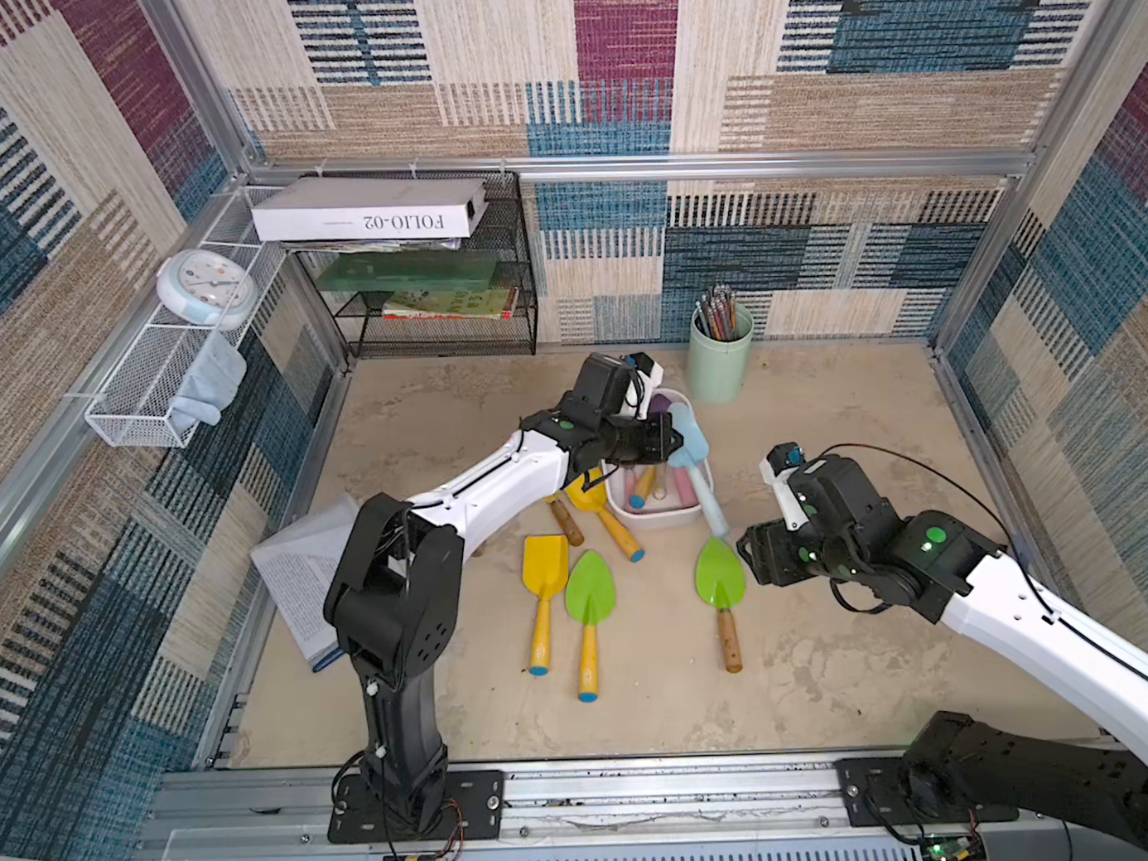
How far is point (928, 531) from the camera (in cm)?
53.6
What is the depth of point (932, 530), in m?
0.537
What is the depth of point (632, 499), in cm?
96.2
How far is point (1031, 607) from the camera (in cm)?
48.6
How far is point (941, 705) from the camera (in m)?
0.825
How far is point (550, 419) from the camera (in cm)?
69.4
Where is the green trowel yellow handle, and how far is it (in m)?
(590, 592), 0.918 m
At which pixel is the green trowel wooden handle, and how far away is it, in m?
(719, 578), 0.932 m
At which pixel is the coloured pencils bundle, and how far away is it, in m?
(716, 307), 1.047 m
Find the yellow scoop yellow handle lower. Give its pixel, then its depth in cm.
(545, 558), 93.5 cm
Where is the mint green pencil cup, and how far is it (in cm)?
(716, 367), 109.0 cm
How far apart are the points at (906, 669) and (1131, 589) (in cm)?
30.7
